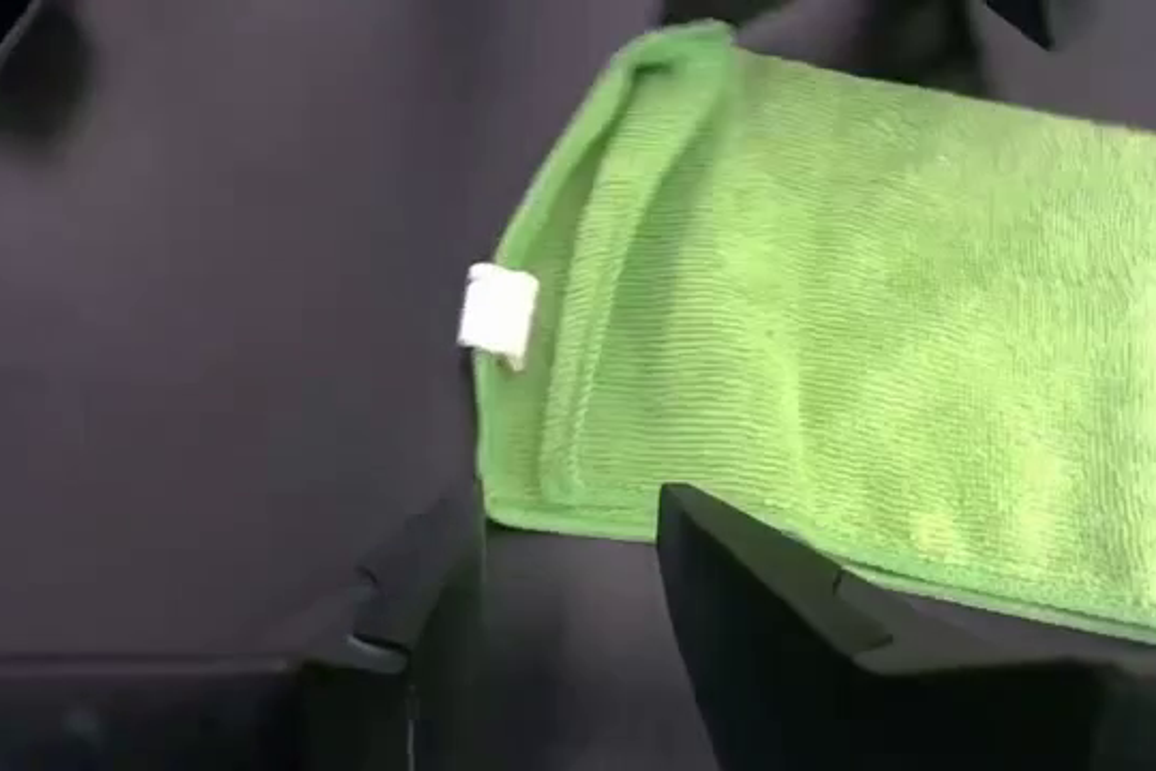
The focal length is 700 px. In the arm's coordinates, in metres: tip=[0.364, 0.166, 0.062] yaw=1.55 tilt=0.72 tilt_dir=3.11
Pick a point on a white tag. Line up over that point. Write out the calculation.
White tag: at (499, 315)
Spot straight below the gripper: (548, 560)
Error right in the image ≈ -0.012 m
Error up in the image ≈ 0.061 m
Image right, in the arm's axes = (cos(yaw), sin(yaw)) = (cos(1.55), sin(1.55)) = (0.021, 1.000)
Image up, in the arm's axes = (-sin(yaw), cos(yaw)) = (-1.000, 0.021)
Move = error right × image right + error up × image up = -0.012 × (0.021, 1.000) + 0.061 × (-1.000, 0.021) = (-0.061, -0.011) m
New position = tip + move = (0.364, 0.166) + (-0.061, -0.011) = (0.303, 0.155) m
Distance to move = √((-0.061)² + (-0.011)²) = 0.062 m
Lined up before moving (within 0.02 m)? 0.062 ≥ 0.02, so no
